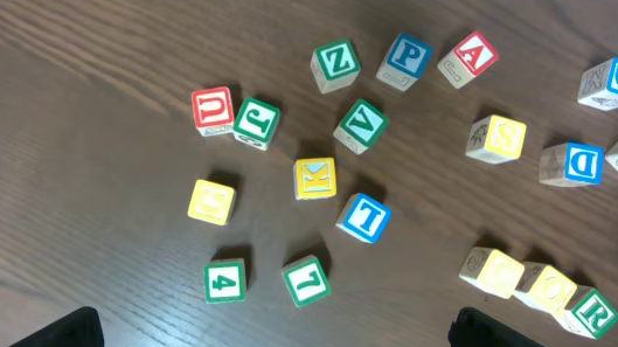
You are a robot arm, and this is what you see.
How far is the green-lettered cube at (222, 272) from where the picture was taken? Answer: approximately 29.2cm
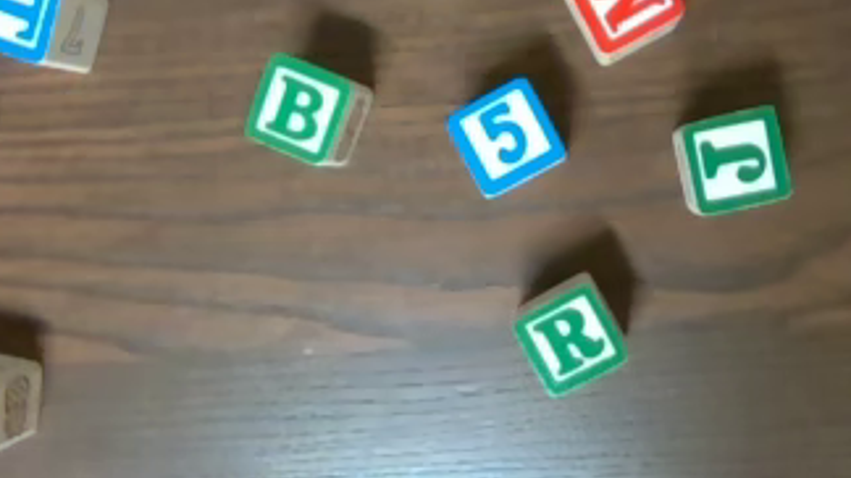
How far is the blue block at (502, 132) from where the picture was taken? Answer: approximately 27.8cm
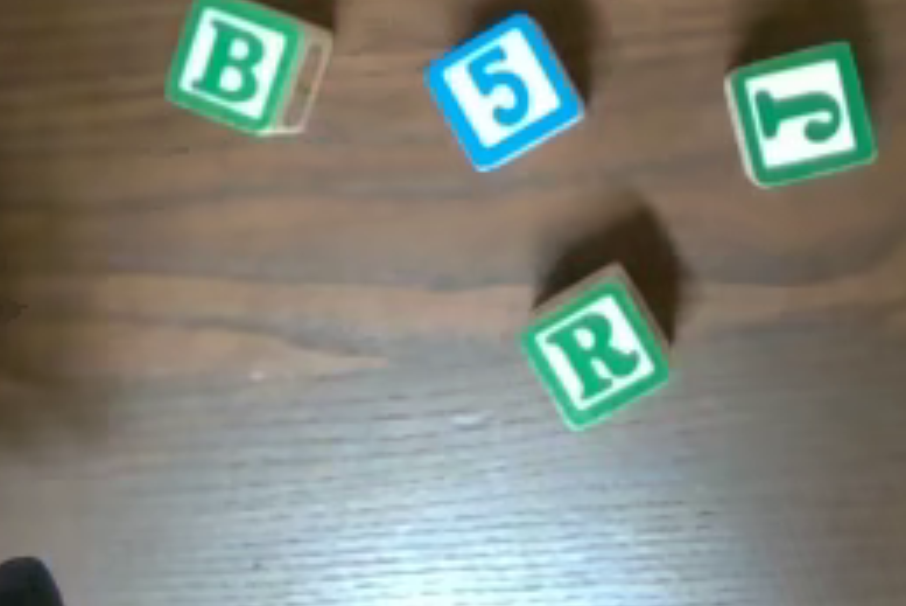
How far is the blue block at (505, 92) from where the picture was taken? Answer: approximately 28.5cm
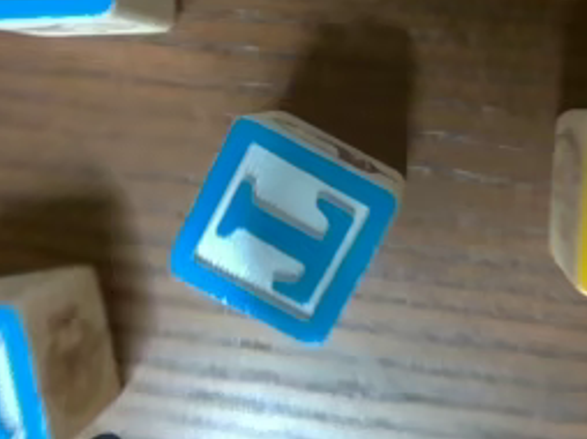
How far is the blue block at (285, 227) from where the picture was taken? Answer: approximately 12.4cm
